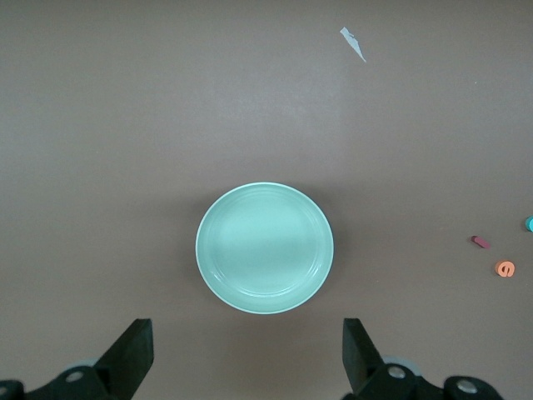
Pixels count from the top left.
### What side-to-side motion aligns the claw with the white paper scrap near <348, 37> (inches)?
Right 4.7 in.

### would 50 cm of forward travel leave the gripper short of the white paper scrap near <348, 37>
Nope.

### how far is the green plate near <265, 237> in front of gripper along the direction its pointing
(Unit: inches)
12.5 in.

